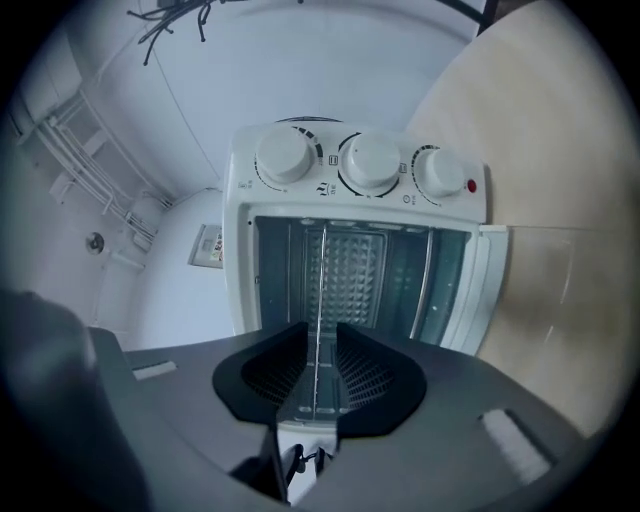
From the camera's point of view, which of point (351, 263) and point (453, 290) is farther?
point (351, 263)

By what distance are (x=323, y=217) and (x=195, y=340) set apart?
145.2 cm

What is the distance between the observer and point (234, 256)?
0.11 m

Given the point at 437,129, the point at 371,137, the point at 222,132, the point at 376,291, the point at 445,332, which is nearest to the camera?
the point at 371,137

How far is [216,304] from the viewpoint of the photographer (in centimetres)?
101.4

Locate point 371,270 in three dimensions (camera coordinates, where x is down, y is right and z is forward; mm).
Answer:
(45, 122, 361)

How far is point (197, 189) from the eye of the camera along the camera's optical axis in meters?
1.45

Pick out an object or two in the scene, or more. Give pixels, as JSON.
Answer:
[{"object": "thin wire rack", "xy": [320, 300]}]

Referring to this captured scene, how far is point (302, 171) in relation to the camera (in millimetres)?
98

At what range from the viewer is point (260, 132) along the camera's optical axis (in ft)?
0.32

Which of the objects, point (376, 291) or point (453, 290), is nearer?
point (453, 290)

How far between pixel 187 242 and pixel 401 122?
2.08 m

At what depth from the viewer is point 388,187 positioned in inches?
4.05

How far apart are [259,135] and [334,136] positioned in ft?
0.20

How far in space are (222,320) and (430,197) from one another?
1.32 m

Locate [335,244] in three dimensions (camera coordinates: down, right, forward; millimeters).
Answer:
(-18, 32, 360)

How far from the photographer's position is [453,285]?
0.14m

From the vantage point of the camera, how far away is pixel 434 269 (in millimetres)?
169
